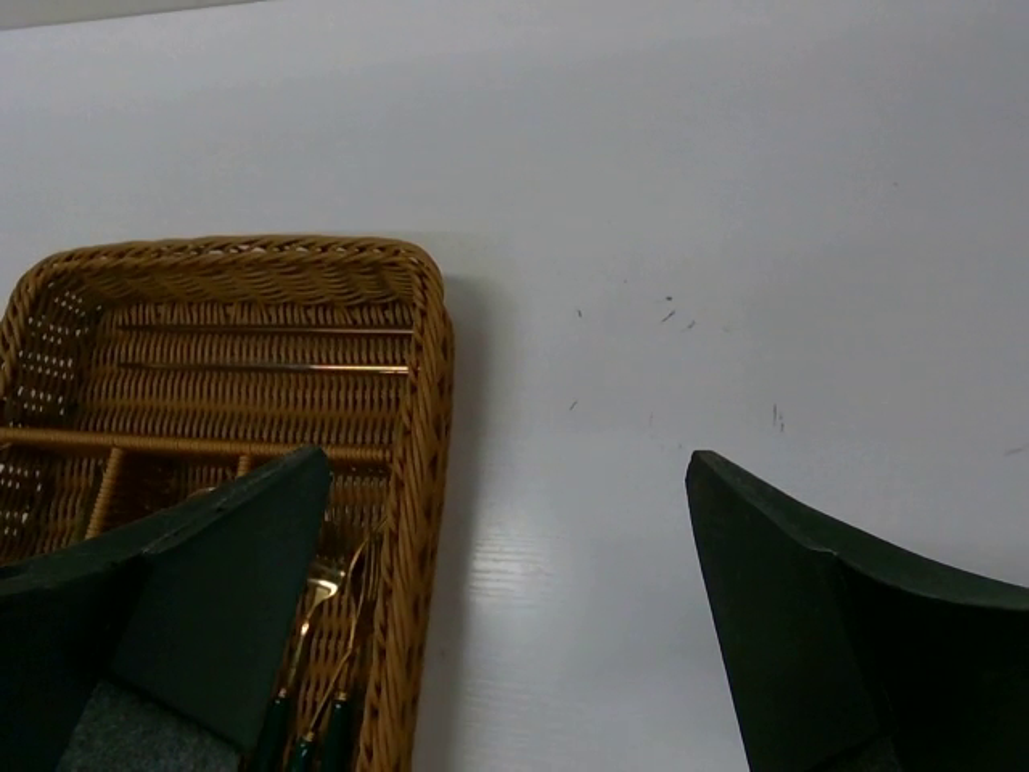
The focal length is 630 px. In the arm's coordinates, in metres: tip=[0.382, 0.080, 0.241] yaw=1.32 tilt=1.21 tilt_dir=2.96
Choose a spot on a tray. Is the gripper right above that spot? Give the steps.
Tray: pixel (148, 390)
Going straight down, the gripper lands at: (594, 542)
Offset right in the image ≈ -0.300 m
Offset up in the image ≈ 0.103 m
Image right, in the arm's axes = (cos(yaw), sin(yaw)) = (cos(1.32), sin(1.32)) = (0.248, 0.969)
Image up, in the arm's axes = (-sin(yaw), cos(yaw)) = (-0.969, 0.248)
Move = offset right * image right + offset up * image up = -0.300 * (0.248, 0.969) + 0.103 * (-0.969, 0.248) = (-0.174, -0.265) m
Goal = tip + move = (0.382, 0.080) + (-0.174, -0.265) = (0.208, -0.185) m
Length of the move = sqrt((-0.174)^2 + (-0.265)^2) = 0.317 m
Lined up (within 0.02 m)? 0.317 >= 0.02, so no
